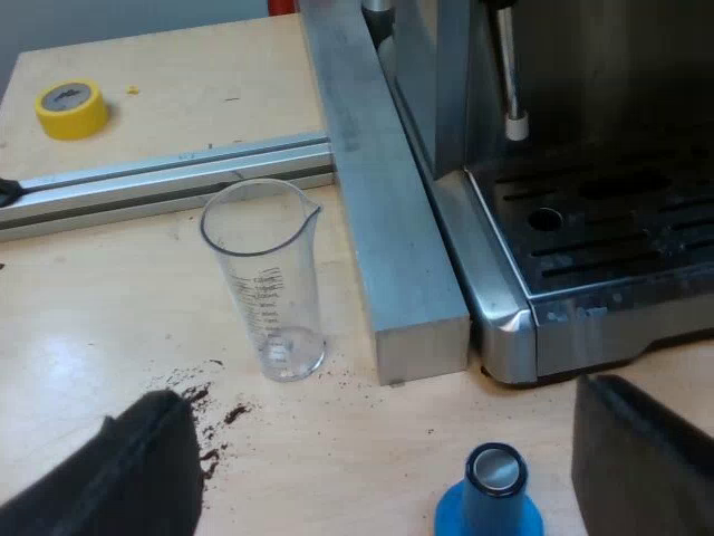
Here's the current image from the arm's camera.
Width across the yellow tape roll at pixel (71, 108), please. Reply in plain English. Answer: The estimated width of the yellow tape roll at pixel (71, 108) is 5.3 centimetres.
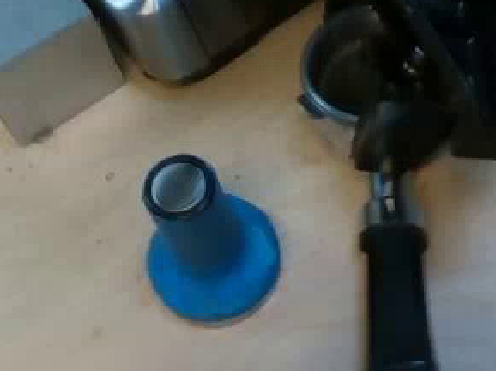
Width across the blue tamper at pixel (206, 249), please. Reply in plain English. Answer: The estimated width of the blue tamper at pixel (206, 249) is 4.6 centimetres.
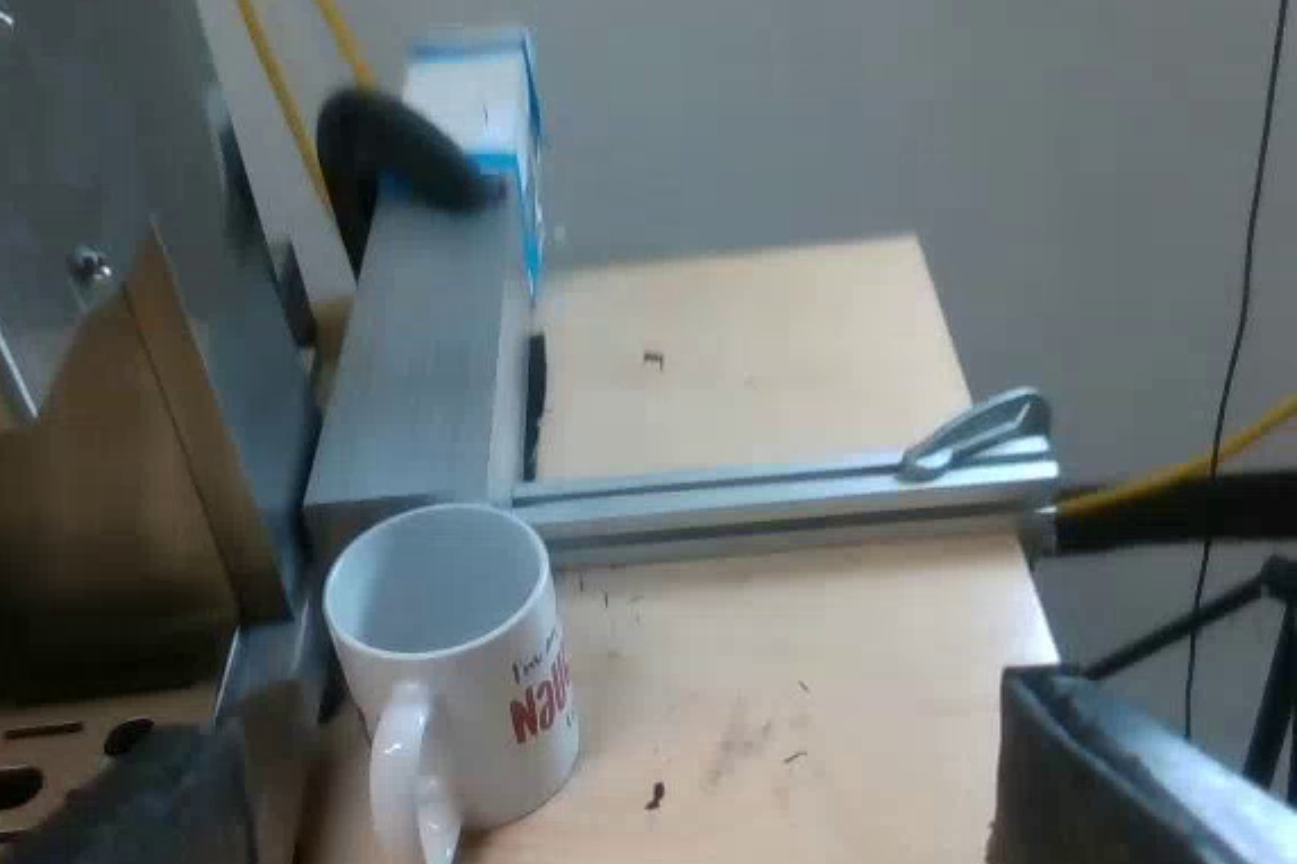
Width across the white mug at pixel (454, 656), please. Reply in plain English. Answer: The estimated width of the white mug at pixel (454, 656) is 7.6 centimetres.
